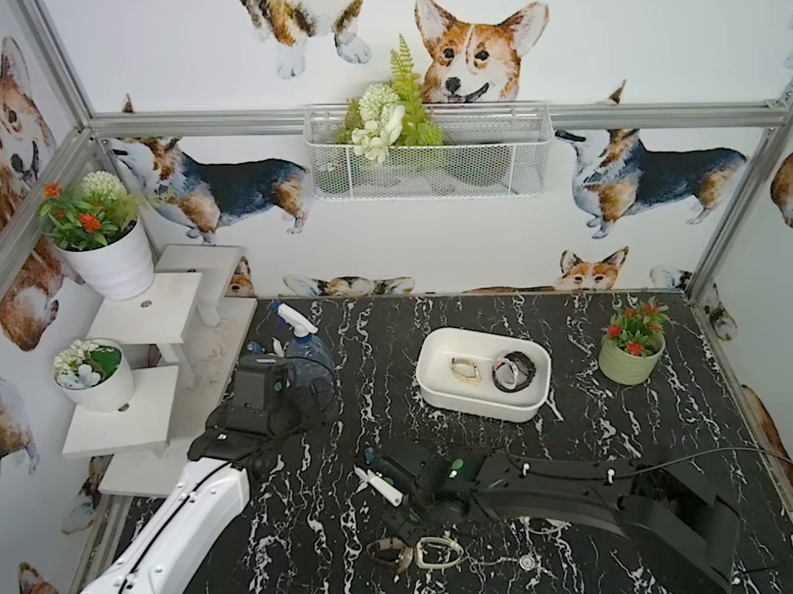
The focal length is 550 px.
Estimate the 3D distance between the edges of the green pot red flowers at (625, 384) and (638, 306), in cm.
16.8
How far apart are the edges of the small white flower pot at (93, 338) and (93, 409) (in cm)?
10.9
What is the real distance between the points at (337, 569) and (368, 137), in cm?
66.6
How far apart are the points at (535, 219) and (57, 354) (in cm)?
88.5
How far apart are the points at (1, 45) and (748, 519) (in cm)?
133.2
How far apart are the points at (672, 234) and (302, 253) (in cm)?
78.5
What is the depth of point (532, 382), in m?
1.077
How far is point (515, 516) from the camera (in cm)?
60.6
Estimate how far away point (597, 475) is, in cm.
53.8
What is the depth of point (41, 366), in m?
0.822
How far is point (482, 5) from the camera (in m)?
0.839
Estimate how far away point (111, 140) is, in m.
0.966
